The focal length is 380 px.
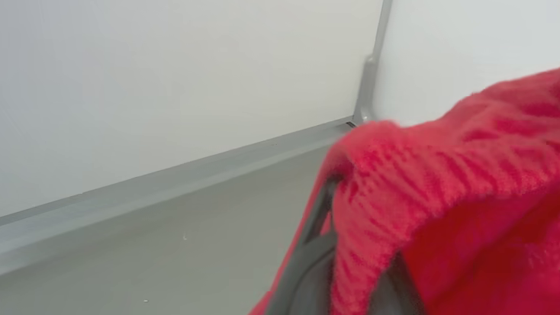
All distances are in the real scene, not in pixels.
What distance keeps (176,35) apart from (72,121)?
0.724 feet

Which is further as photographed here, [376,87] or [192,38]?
[376,87]

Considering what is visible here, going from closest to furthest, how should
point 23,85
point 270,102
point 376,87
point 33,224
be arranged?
point 23,85 → point 33,224 → point 270,102 → point 376,87

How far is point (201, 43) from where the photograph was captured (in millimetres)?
716

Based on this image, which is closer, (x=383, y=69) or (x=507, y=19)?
(x=507, y=19)

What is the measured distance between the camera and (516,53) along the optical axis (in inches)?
25.77

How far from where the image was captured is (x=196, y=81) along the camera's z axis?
0.729 metres

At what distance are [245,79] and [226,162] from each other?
176mm

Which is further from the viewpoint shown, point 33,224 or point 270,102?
point 270,102

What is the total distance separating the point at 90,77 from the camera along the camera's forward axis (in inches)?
25.08

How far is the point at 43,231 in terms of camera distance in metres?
0.680

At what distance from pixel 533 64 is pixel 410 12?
302 mm

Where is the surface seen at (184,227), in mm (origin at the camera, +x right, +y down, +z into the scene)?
(-169, 126, 692)

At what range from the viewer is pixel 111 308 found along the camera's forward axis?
1.893 feet

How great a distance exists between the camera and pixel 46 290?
59.8 centimetres

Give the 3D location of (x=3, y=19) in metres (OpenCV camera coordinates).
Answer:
(-0.352, -0.176, 0.523)

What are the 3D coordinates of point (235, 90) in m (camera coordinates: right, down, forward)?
(-0.086, -0.132, 0.769)

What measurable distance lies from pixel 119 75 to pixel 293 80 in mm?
335

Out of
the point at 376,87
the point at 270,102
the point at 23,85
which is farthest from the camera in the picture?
the point at 376,87

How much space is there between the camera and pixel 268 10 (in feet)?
2.407

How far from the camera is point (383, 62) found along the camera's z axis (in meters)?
0.931

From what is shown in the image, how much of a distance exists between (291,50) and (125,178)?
40.7 cm

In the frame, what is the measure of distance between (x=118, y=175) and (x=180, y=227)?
0.507 ft
